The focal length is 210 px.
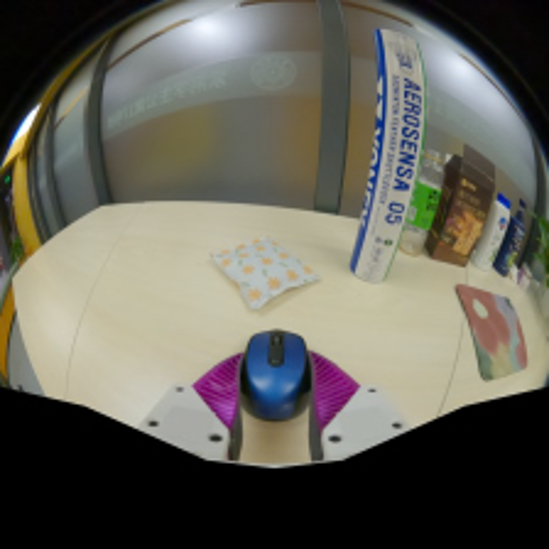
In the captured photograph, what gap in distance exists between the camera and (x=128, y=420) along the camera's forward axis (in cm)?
13.6

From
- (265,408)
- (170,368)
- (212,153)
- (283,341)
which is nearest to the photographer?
(265,408)

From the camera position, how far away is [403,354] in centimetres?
20.6

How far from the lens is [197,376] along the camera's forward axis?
190mm

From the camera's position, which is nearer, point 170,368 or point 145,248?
point 170,368

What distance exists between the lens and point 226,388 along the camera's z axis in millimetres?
103

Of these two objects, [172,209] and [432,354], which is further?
[172,209]

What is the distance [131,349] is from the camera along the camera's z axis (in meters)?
0.205

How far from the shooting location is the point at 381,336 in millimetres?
227

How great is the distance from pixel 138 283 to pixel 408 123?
43.1 cm

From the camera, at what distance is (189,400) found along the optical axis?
0.086 metres

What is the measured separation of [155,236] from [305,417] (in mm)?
427

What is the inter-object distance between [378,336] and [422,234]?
237 millimetres

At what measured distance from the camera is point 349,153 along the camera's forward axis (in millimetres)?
460

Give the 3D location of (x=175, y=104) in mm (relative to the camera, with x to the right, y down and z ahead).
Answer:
(-311, -530, 446)

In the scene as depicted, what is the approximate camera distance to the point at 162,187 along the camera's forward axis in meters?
0.665

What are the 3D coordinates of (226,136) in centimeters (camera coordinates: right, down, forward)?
(-13.7, -39.3, 50.8)

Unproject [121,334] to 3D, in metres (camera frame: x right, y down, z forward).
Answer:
(-0.202, 0.080, 0.219)

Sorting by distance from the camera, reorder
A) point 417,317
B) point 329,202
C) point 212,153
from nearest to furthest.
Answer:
point 417,317 < point 329,202 < point 212,153

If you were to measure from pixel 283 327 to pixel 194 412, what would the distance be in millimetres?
172

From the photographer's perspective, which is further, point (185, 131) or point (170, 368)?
point (185, 131)

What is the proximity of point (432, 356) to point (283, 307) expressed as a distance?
0.207 m

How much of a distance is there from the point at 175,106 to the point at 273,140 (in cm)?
35.2
